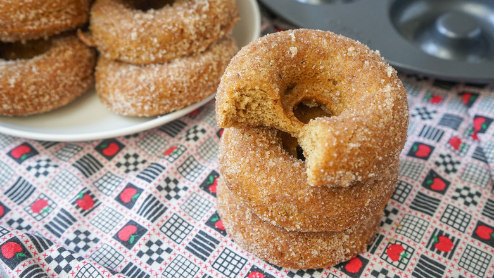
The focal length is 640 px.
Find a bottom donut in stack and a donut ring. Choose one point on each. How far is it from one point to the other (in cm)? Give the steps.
Bottom donut in stack: pixel (291, 240), depth ≈ 29.0 cm
Donut ring: pixel (326, 86), depth ≈ 27.7 cm
Difference in the image plane ≈ 7.0 cm
Depth difference = 29.0 − 27.7 = 1.3 cm
Distance = √(difference in the image plane² + depth difference²) = √(7.0² + 1.3²) = 7.1 cm
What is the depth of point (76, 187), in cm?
33.5
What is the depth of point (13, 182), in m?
0.34
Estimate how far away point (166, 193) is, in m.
0.33
